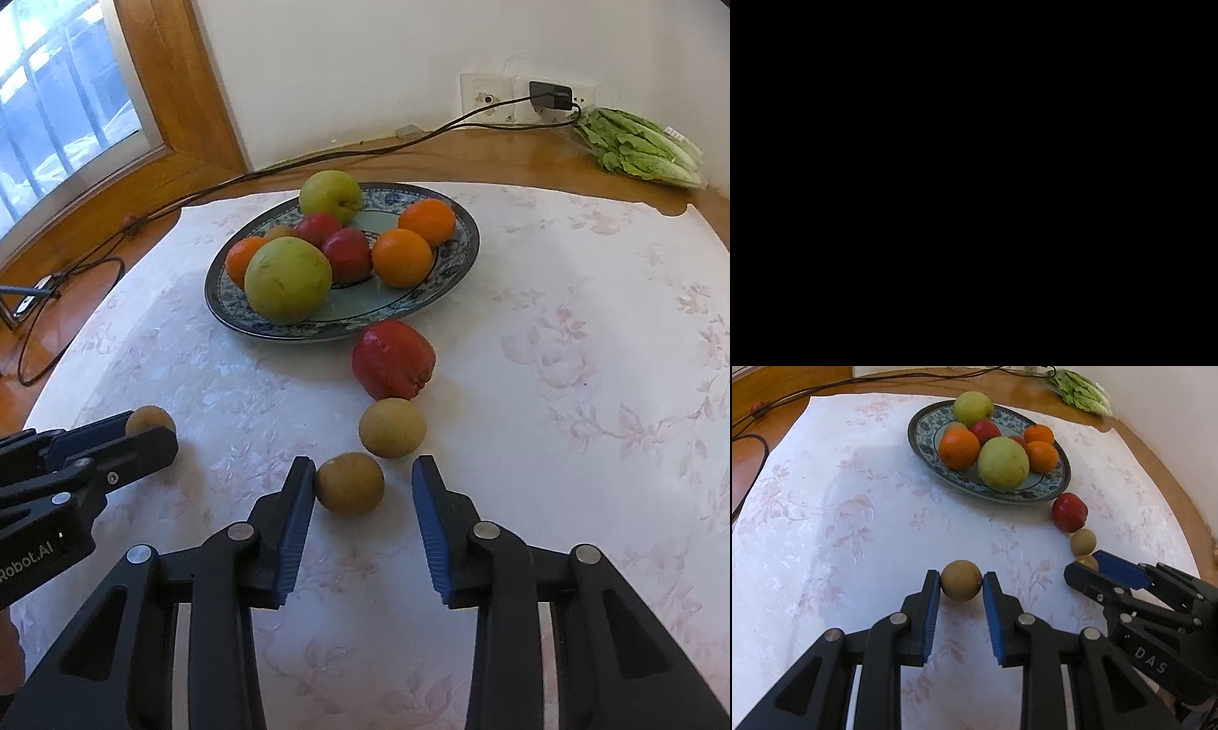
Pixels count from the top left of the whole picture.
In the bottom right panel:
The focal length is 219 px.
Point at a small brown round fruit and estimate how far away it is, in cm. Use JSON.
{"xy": [961, 580], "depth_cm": 11.3}
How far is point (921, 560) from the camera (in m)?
0.142
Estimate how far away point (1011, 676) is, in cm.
10.8
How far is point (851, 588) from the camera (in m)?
0.120
